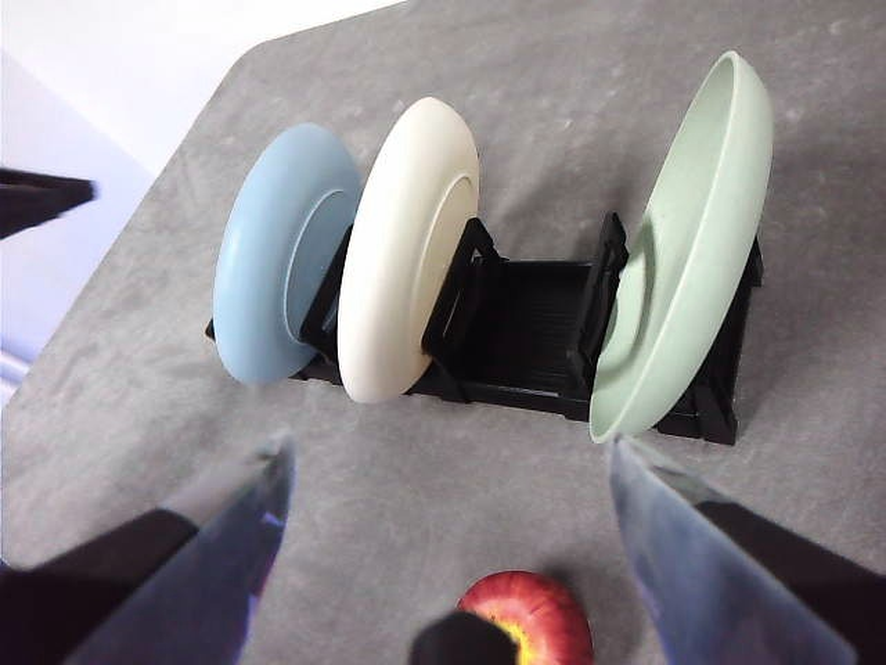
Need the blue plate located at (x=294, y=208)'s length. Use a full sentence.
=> Based on the photo, the length of the blue plate located at (x=294, y=208) is estimated at 181 mm.
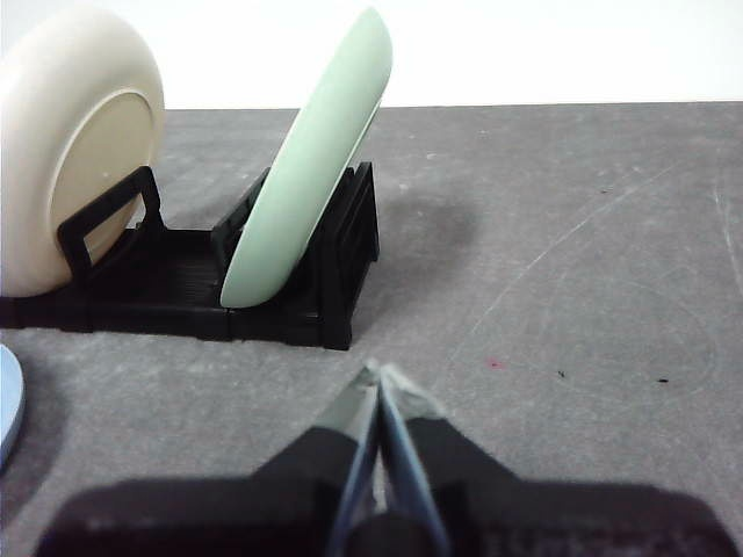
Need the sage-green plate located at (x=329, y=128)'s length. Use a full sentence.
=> Based on the photo, the length of the sage-green plate located at (x=329, y=128) is estimated at 172 mm.
